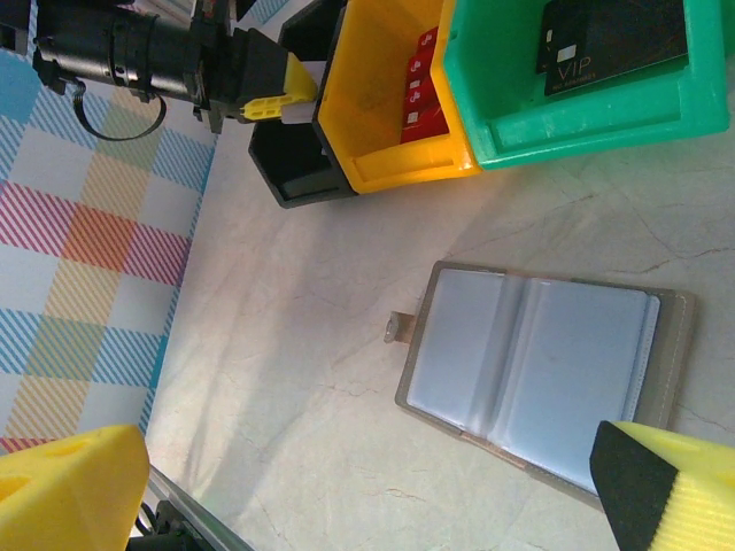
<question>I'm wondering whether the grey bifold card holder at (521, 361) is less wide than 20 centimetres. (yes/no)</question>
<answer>yes</answer>
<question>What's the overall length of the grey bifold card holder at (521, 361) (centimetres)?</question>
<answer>15.5 centimetres</answer>
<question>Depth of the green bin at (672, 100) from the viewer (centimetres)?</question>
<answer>19.6 centimetres</answer>
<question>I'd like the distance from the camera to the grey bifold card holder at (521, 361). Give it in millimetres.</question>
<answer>245 millimetres</answer>
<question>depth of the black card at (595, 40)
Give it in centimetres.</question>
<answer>26.1 centimetres</answer>
